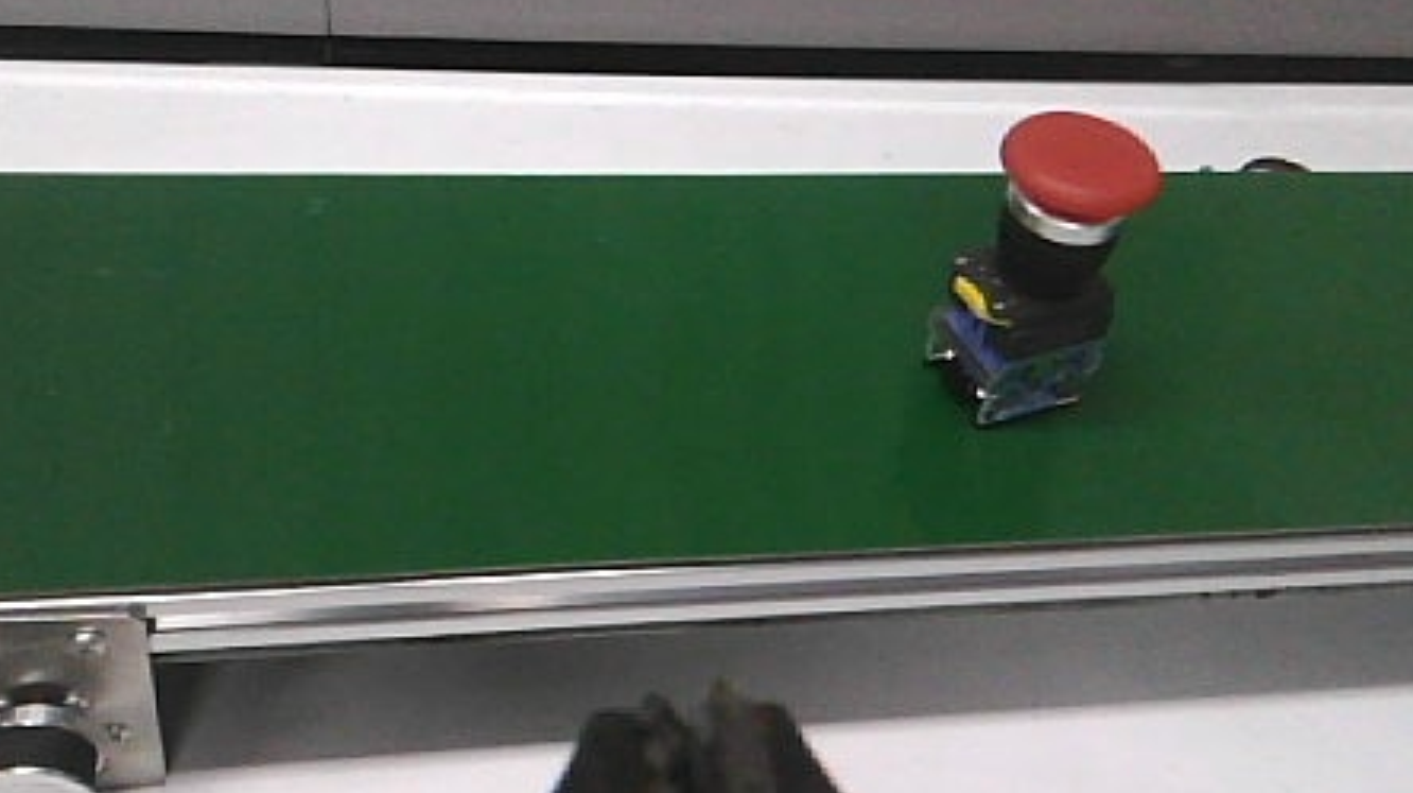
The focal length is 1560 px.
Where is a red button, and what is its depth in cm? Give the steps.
Location: (1080, 170)
Opposite edges: (1007, 167), (1156, 167)
Size in pixels = 1156 - 1007 = 149 px
True size: about 3.6 cm
Distance = focal length * true size / size in pixels = 1560 * 3.6 / 149 = 37.7 cm
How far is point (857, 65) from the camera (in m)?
0.65
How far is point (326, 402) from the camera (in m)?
0.39
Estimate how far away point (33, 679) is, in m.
0.35
